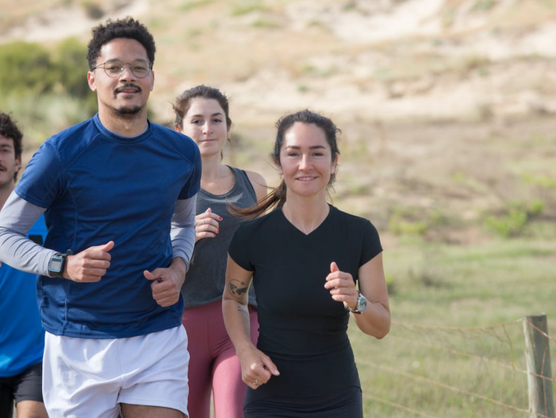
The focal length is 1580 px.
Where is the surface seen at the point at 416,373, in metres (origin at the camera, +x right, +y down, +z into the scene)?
(1.31, 1.57, 15.02)

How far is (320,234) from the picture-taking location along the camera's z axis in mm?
6398

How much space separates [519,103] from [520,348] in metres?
36.3

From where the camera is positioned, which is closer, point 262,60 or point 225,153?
point 225,153

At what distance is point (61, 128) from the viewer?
39592 mm

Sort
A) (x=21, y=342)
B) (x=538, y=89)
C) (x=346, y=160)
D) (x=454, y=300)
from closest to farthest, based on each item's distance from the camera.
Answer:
(x=21, y=342) → (x=454, y=300) → (x=346, y=160) → (x=538, y=89)

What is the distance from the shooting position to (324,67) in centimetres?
6744

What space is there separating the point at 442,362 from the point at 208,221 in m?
8.37

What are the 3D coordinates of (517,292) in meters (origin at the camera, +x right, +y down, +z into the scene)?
(3.31, 1.16, 21.80)

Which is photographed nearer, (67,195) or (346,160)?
(67,195)

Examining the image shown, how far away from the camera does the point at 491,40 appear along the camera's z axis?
67440mm

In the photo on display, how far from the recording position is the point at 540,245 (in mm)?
28626

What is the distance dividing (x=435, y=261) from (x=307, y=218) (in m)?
19.7

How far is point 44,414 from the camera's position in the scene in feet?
24.3

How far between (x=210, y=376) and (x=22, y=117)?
1320 inches

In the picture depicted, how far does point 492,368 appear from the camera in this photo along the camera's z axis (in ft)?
50.9

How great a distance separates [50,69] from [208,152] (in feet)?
134

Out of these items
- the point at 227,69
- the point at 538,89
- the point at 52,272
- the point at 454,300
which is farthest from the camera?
the point at 227,69

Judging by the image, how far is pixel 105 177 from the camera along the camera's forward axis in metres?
5.95

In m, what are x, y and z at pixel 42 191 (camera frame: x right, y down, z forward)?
(-0.86, -0.07, 5.78)

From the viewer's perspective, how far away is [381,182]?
3616cm

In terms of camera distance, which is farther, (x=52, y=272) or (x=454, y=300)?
(x=454, y=300)

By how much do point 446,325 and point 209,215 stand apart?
1145 centimetres
